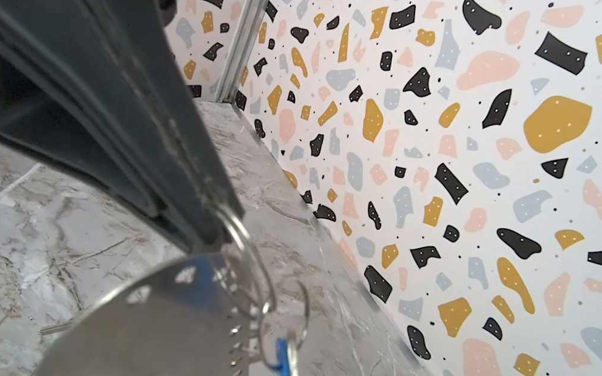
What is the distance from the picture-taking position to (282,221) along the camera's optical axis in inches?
26.06

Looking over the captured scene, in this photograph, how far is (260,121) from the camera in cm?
85.9

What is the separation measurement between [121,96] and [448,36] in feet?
1.850

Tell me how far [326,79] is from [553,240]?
1.377 ft

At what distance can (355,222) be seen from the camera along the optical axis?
678mm

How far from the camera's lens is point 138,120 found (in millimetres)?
67

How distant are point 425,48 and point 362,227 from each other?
10.77 inches

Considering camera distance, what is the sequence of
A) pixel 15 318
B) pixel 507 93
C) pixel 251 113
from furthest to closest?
pixel 251 113
pixel 507 93
pixel 15 318

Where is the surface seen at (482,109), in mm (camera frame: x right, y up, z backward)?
(231, 93, -522)

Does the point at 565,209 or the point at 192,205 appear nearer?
the point at 192,205

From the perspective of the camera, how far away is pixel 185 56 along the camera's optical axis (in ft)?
2.724

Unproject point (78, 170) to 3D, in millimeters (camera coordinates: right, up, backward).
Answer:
(-52, 4, -93)

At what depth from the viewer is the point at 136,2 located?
7.1 centimetres

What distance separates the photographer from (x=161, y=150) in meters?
0.069

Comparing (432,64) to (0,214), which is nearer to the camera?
(0,214)

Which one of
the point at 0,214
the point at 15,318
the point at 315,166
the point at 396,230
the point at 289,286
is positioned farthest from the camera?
the point at 315,166

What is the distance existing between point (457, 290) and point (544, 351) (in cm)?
11.7

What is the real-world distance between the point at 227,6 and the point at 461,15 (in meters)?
0.472

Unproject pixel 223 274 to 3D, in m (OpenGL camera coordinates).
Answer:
(-0.016, -0.017, -0.082)

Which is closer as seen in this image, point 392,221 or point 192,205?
point 192,205

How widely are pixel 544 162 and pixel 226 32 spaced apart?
639mm

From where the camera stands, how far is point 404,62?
599 mm

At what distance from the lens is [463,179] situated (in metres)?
0.542
